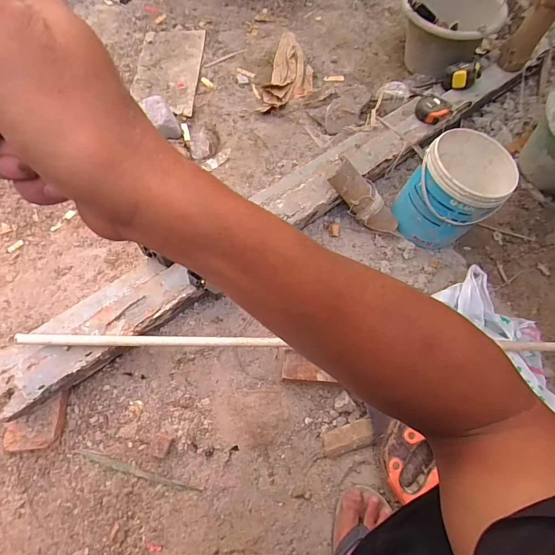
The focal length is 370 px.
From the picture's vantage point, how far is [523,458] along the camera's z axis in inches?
7.67

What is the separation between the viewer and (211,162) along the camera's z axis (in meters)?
0.89

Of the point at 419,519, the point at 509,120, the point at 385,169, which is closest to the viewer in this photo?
the point at 419,519

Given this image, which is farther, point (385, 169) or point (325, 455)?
point (385, 169)

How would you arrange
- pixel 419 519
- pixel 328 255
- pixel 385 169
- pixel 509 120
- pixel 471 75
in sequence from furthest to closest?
pixel 509 120 > pixel 471 75 > pixel 385 169 > pixel 419 519 > pixel 328 255

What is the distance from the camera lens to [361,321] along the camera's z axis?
19.5cm

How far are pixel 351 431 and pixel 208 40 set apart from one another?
112.0 centimetres

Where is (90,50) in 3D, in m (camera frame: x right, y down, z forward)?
(-0.069, -0.083, 0.134)

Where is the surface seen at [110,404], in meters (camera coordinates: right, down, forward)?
(-0.293, 0.223, 0.639)

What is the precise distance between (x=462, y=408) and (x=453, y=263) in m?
0.69

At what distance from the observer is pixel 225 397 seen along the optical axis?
2.087 ft

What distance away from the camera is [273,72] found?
3.348 feet

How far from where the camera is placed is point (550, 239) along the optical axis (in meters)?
0.92

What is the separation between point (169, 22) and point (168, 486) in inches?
49.19

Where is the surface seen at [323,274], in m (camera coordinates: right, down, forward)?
(0.023, -0.001, 0.185)

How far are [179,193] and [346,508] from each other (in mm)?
604

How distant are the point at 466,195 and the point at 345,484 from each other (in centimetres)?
55.5

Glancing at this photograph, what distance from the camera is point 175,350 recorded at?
66.2 centimetres

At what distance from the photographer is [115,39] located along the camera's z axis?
1095 millimetres

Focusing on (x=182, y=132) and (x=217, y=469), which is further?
(x=182, y=132)

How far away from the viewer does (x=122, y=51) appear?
107.1cm

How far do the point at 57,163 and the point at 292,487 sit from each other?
617mm
